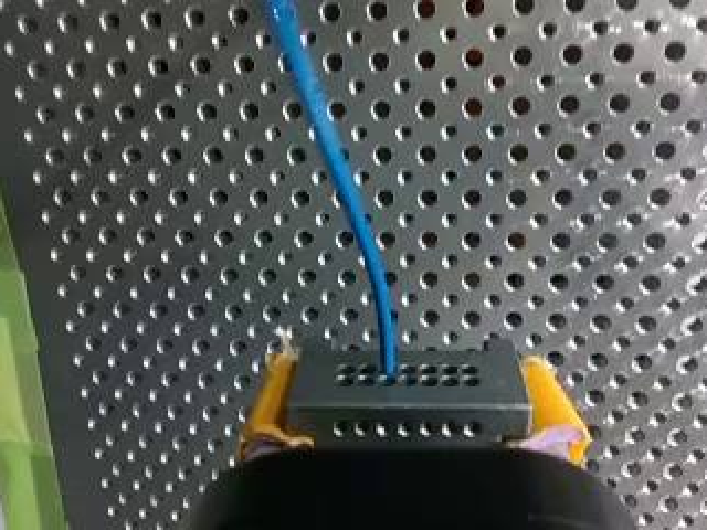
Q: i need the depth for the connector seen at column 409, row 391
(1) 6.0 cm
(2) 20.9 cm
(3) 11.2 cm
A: (3)
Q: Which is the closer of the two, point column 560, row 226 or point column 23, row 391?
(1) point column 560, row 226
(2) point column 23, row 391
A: (1)
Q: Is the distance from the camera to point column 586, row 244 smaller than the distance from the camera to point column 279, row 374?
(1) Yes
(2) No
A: (2)
